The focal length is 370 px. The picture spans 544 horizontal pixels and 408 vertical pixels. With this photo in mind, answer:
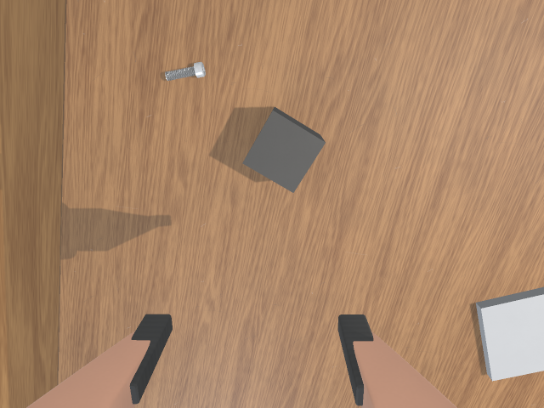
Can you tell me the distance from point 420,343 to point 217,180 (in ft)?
0.705

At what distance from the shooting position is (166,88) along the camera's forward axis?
25.0 centimetres

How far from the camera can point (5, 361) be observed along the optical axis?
842 mm

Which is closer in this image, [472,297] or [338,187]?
[338,187]

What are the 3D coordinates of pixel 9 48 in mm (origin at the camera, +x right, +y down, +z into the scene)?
(-475, -281, 666)

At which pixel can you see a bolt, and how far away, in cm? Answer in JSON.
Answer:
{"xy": [187, 72], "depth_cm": 23.9}

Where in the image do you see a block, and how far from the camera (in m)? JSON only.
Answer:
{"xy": [284, 150], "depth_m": 0.223}

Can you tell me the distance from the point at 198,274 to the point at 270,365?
10.5cm

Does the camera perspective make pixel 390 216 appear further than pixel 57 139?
No

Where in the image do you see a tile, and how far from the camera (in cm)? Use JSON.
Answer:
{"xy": [512, 333], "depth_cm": 29.1}

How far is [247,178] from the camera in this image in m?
0.268

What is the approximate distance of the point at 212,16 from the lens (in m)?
0.235

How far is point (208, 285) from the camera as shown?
0.296 metres

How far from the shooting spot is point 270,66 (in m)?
0.244

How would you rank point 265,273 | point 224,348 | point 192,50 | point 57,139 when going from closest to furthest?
point 192,50
point 265,273
point 224,348
point 57,139

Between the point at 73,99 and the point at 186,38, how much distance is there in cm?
9.0

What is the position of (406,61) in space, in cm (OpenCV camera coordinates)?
(8.8, -9.3, 24.0)

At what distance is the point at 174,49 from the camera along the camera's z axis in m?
0.242

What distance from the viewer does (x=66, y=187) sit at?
0.902 ft

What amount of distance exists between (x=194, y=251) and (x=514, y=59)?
25.8cm
